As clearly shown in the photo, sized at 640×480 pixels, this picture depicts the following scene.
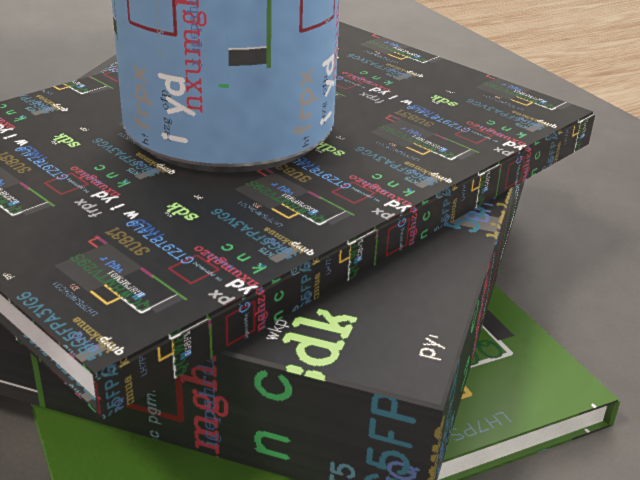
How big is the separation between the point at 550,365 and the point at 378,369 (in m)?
0.08

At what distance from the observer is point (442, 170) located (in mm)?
261

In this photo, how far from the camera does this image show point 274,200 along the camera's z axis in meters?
0.24

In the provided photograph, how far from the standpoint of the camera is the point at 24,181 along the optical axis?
0.25 meters

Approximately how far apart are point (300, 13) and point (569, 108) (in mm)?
116

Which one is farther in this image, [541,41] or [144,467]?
[541,41]

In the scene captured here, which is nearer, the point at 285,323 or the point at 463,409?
the point at 285,323

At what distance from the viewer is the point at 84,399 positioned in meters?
0.19

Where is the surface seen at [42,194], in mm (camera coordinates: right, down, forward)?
(-76, -12, 240)

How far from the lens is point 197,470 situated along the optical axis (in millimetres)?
223

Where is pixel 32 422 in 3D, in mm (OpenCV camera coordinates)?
(-82, 52, 249)

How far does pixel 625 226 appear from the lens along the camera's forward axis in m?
0.35

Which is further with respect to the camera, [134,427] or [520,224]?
[520,224]

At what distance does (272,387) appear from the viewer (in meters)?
0.21

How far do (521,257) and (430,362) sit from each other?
138mm

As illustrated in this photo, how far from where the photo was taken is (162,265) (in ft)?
0.70

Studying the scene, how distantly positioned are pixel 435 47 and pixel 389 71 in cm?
20.6

